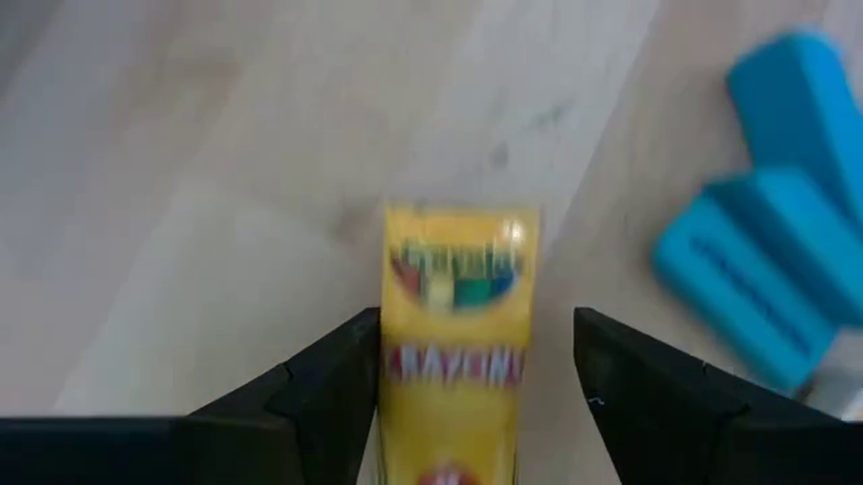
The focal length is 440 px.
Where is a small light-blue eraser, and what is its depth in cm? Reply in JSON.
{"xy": [715, 267], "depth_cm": 10.6}
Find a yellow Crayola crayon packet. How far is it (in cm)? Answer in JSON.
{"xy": [460, 251], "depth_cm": 8.9}
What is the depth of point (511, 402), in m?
0.092
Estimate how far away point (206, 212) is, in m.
0.102
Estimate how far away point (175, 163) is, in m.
0.101
